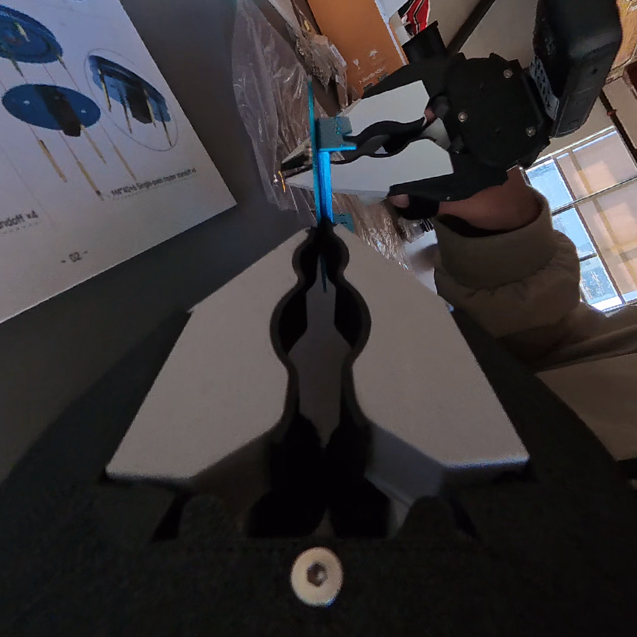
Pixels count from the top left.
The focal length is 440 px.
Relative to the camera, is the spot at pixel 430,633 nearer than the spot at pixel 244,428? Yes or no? Yes.
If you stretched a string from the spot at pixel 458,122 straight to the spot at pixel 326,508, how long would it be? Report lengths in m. Looks like 0.224 meters.
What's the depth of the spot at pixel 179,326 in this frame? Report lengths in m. It's about 0.093 meters away.
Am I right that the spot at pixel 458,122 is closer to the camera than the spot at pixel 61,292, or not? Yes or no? No.
